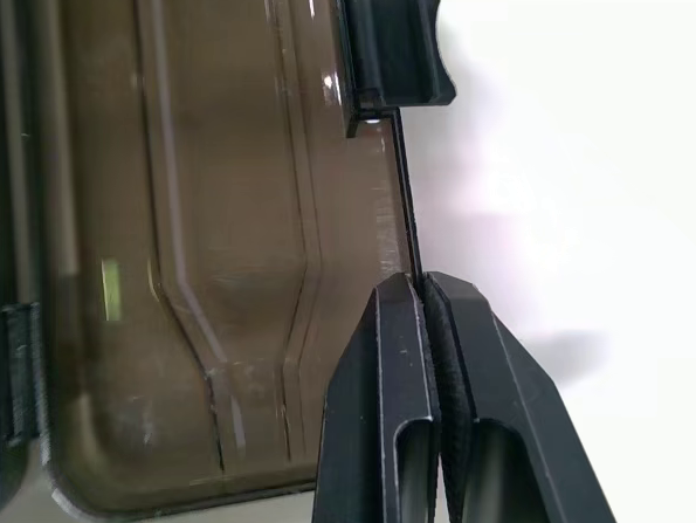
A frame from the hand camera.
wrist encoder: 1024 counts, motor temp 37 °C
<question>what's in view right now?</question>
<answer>Dark gripper fingers are closed at the edge of a translucent brown plastic case or lid with black clips, against a bright white background.</answer>
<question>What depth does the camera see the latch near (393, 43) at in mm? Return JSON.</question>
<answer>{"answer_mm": 113}</answer>
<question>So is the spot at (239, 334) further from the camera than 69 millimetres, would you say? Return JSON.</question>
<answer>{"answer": true}</answer>
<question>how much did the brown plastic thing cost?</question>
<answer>I can't tell its price from a photo.</answer>
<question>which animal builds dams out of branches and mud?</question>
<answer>The beaver</answer>
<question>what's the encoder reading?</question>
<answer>1024 counts</answer>
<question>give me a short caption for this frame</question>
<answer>Gripper at the edge of a brown plastic case</answer>
